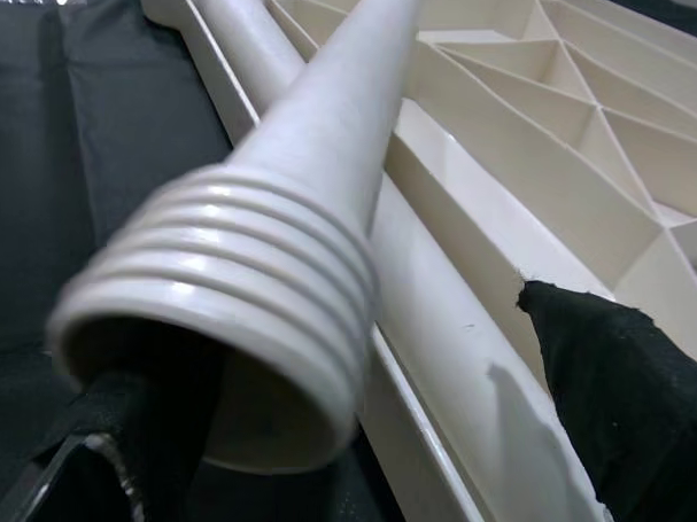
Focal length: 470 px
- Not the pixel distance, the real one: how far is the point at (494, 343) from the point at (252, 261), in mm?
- approx. 79 millimeters
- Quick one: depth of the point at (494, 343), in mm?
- approx. 119 millimeters
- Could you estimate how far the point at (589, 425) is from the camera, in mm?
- approx. 75 millimeters
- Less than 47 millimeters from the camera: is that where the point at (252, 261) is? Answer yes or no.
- no
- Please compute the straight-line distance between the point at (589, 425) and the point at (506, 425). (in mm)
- approx. 31 millimeters
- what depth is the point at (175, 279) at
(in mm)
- approx. 61 millimeters
